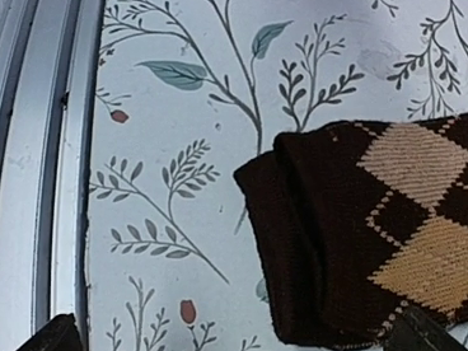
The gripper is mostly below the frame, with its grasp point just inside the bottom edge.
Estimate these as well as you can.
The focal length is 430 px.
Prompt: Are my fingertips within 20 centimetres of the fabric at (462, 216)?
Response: yes

